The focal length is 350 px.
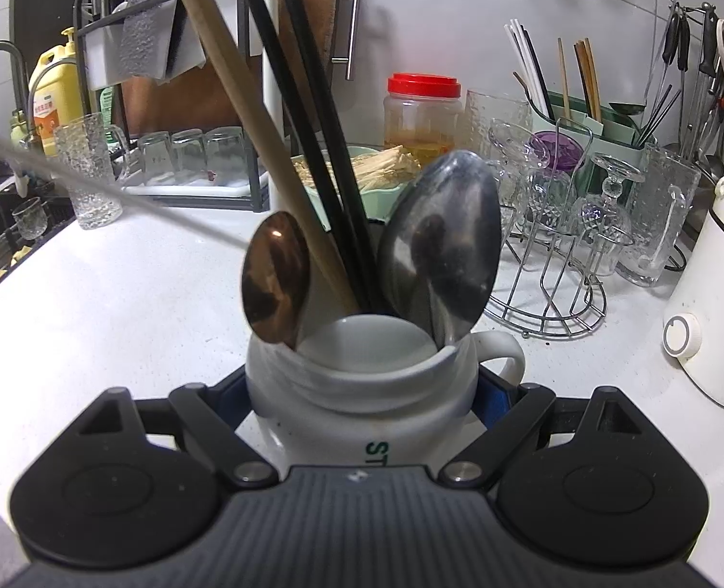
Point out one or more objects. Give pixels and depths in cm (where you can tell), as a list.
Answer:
- steel spoon (445, 245): 7.9 cm
- wooden chopstick (257, 144)
- copper spoon (274, 279): 7.8 cm
- white mug (315, 419): 8.4 cm

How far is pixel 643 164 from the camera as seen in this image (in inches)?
11.12

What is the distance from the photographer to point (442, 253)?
0.262ft

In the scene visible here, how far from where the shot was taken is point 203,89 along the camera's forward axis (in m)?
0.41

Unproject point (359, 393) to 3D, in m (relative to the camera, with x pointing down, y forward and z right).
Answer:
(0.023, 0.081, -0.001)

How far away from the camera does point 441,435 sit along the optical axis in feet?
0.29

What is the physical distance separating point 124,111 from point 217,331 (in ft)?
1.51

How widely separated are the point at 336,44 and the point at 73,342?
45.8cm

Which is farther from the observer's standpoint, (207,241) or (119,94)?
(119,94)

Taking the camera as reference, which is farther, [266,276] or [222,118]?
[222,118]

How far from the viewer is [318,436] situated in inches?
3.34

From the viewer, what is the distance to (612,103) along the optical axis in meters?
0.35

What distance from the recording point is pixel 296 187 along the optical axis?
3.16 inches

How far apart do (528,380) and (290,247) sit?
22.0 cm

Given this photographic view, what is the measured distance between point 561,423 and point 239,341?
0.23 meters

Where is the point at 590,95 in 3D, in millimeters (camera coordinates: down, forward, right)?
(-237, 315, 278)

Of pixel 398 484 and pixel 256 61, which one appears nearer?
pixel 398 484

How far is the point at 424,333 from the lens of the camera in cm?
8.6
